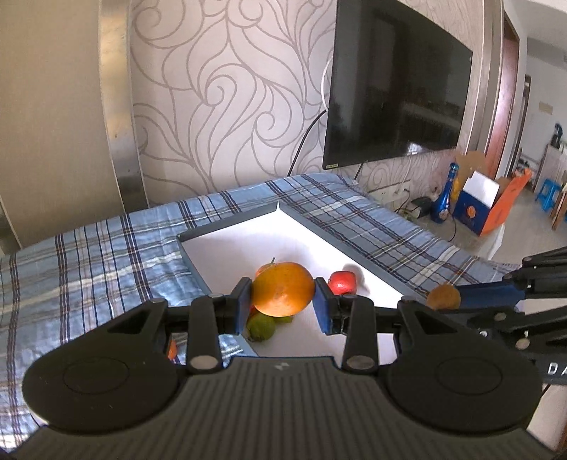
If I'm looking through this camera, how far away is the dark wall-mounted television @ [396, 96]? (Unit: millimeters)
702 mm

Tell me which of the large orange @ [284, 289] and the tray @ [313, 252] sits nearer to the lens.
the large orange

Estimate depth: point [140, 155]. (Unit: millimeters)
499 mm

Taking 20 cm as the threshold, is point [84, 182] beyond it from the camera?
yes

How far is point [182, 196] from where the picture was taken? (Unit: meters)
0.605 m

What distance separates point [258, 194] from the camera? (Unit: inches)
20.1 in

